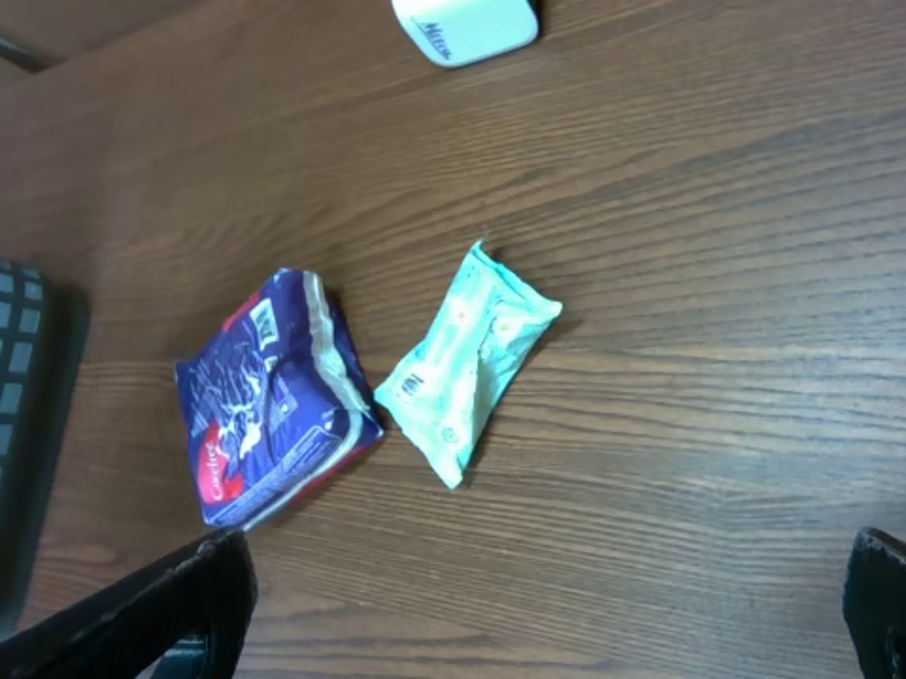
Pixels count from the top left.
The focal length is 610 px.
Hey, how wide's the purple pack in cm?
12.7 centimeters

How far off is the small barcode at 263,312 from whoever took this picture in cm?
39.6 centimeters

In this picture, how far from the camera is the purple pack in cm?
37.9 centimeters

